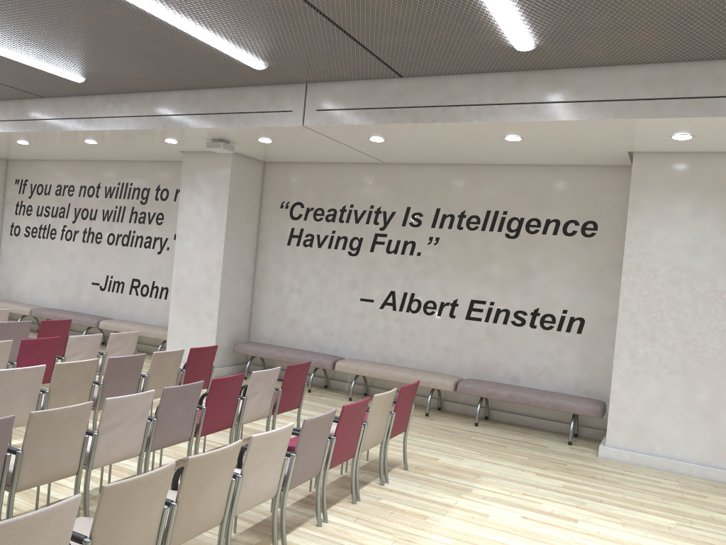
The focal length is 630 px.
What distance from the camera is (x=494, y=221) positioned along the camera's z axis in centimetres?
873

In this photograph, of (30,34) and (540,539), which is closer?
(540,539)

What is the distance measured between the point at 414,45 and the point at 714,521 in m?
4.99

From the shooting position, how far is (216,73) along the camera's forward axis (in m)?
7.29

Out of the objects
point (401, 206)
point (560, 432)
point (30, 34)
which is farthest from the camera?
point (401, 206)

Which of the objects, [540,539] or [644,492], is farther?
[644,492]

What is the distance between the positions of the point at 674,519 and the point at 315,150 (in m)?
6.22

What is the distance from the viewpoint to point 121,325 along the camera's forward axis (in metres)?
11.1

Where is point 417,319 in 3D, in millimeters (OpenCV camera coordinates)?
(794, 681, 9199)

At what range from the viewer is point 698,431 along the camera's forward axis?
6796 mm

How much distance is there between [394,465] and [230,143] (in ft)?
16.9

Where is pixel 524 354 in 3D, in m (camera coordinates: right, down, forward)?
(2.18, 1.10, 8.49)

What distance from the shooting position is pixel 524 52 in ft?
18.7

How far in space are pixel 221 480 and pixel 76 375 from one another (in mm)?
2639

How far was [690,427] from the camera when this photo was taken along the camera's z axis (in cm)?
683

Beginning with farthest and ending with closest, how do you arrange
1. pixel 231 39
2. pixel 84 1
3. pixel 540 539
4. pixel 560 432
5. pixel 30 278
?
pixel 30 278 > pixel 560 432 > pixel 231 39 > pixel 84 1 > pixel 540 539

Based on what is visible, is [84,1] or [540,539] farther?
[84,1]

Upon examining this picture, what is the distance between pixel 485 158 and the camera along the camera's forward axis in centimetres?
836

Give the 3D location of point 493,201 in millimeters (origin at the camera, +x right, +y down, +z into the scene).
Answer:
(1819, -999, 8741)

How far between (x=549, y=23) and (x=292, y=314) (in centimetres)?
636

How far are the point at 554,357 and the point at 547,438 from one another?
3.57 ft

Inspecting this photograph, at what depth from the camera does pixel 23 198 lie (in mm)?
13233

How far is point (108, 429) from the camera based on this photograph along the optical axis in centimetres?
434
